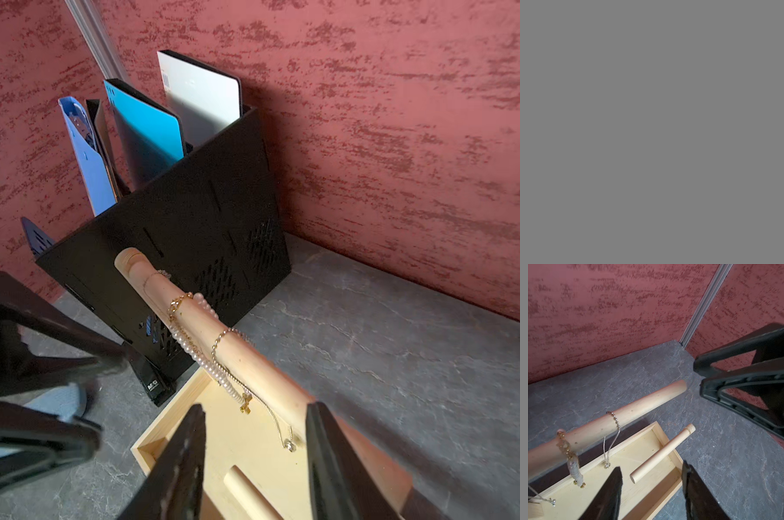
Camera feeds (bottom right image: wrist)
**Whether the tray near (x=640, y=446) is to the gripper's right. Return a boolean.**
false

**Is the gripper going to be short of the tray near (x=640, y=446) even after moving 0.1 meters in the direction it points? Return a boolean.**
true

